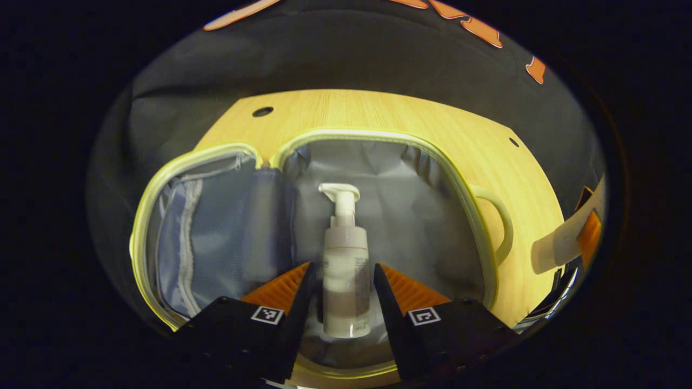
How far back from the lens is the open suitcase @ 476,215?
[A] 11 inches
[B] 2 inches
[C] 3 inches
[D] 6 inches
D
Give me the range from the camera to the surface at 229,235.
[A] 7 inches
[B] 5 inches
A
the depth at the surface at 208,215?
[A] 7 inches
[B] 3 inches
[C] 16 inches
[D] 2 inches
A
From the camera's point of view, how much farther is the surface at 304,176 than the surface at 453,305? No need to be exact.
7 inches
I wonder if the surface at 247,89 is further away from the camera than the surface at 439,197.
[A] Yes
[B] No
A
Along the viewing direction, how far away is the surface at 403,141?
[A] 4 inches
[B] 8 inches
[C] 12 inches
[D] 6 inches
B
